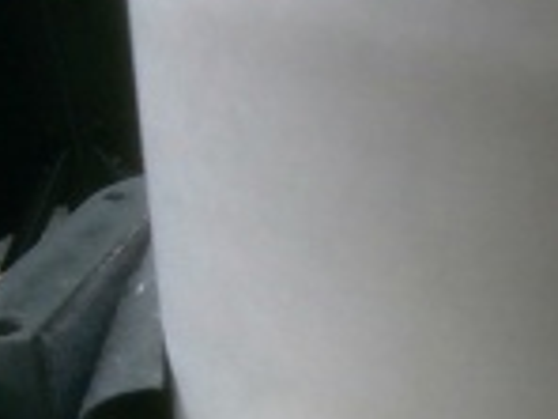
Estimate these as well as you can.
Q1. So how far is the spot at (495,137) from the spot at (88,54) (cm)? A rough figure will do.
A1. Around 149 centimeters, point to point.

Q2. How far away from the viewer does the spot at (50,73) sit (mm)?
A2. It's roughly 1459 millimeters from the lens.

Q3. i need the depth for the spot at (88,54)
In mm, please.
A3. The depth is 1477 millimeters.

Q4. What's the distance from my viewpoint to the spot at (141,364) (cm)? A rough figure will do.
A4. 8 centimeters, roughly.

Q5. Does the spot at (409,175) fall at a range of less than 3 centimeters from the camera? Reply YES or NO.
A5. NO

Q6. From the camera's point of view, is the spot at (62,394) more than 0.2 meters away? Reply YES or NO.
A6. NO

